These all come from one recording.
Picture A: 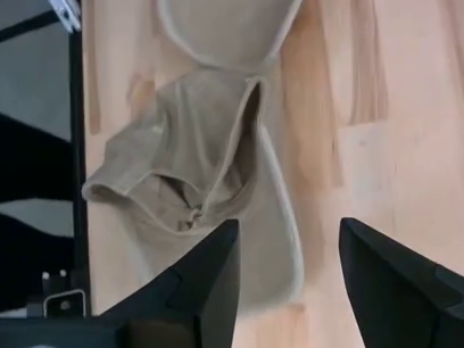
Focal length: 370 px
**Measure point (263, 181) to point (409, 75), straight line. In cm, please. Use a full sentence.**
The estimated distance from point (409, 75) to point (263, 181) is 14.7 cm.

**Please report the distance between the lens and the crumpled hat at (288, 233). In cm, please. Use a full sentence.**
The crumpled hat at (288, 233) lies at roughly 31.1 cm from the camera.

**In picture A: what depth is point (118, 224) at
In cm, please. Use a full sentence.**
Measured from the camera, point (118, 224) is 39.0 cm away.

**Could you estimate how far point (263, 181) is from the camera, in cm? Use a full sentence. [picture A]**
The estimated depth of point (263, 181) from the camera is 32.5 cm.

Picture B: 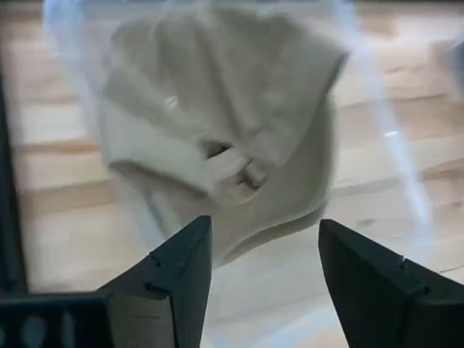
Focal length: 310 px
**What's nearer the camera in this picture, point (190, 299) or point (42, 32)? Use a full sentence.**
Of point (42, 32) and point (190, 299), the one nearer the lens is point (190, 299).

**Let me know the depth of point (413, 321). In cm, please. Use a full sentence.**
Point (413, 321) lies at roughly 5.7 cm from the camera.

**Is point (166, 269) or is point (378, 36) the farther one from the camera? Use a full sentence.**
Measured from the camera, the farther of point (166, 269) and point (378, 36) is point (378, 36).

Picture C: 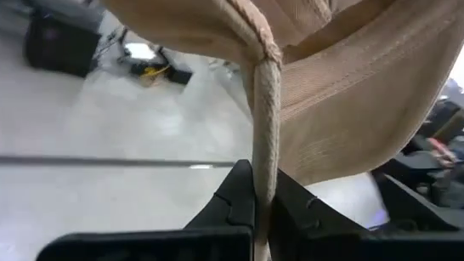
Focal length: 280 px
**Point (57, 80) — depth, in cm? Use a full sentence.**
The distance from the camera to point (57, 80) is 221.3 cm.

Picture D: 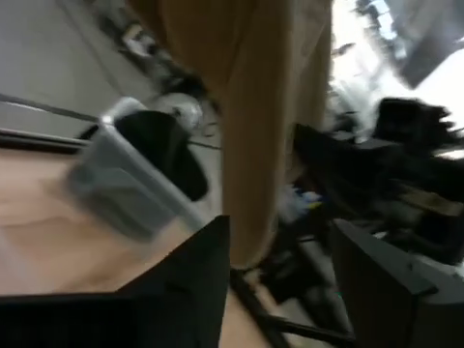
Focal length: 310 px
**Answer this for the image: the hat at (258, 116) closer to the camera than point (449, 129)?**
Yep

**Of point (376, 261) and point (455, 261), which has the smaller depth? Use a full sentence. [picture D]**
Of point (376, 261) and point (455, 261), the shallower in depth is point (376, 261).

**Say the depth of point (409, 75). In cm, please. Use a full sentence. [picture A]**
Point (409, 75) appears at a camera distance of 28.0 cm.

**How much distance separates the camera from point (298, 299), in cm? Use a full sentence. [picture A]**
In camera coordinates, point (298, 299) has a depth of 30.3 cm.

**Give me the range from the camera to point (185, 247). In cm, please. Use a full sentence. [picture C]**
Measured from the camera, point (185, 247) is 3.6 cm away.

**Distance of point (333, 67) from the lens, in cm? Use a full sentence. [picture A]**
The camera sees point (333, 67) at a depth of 30.7 cm.

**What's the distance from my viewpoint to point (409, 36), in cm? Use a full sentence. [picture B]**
Point (409, 36) has a depth from the camera of 47.2 cm.

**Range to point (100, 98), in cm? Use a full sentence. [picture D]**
The depth at point (100, 98) is 266.5 cm.

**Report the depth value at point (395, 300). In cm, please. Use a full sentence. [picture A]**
The camera is separated from point (395, 300) by 7.0 cm.

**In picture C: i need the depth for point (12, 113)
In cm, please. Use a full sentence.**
Looking through the camera, point (12, 113) is about 170.9 cm away.

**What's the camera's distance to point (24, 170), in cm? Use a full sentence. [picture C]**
The estimated depth of point (24, 170) from the camera is 148.6 cm.

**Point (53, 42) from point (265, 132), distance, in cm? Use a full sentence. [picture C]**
The estimated distance from point (265, 132) to point (53, 42) is 243.7 cm.

